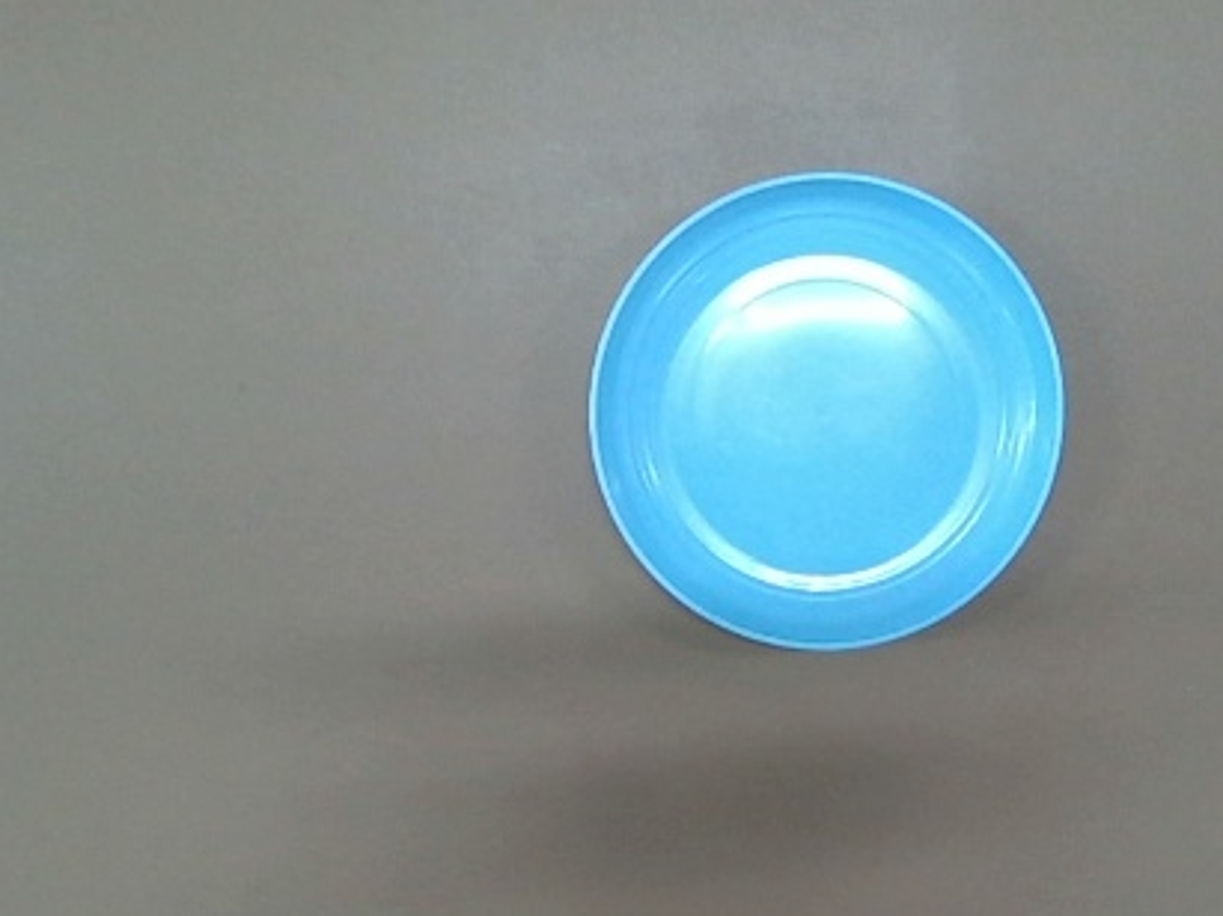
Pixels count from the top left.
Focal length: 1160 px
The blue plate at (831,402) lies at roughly 49.9 centimetres from the camera.
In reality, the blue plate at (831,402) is 19.7 centimetres wide.
